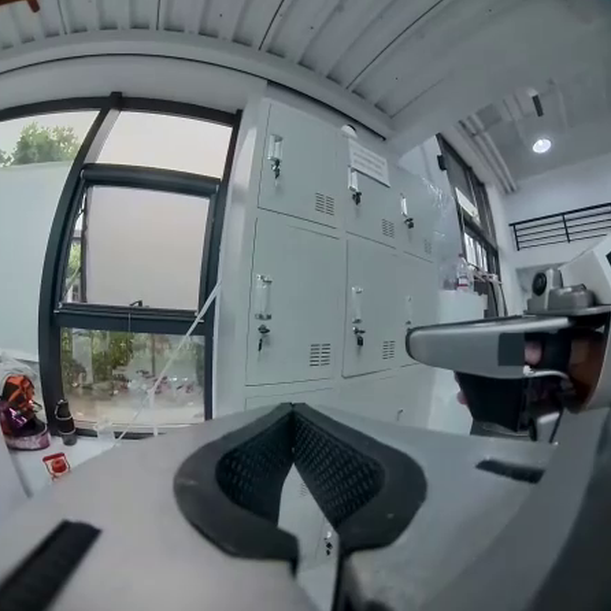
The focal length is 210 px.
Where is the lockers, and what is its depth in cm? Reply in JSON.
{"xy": [300, 270], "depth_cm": 54.7}
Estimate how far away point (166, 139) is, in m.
1.07
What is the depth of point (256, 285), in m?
0.49
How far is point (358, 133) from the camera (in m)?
1.35
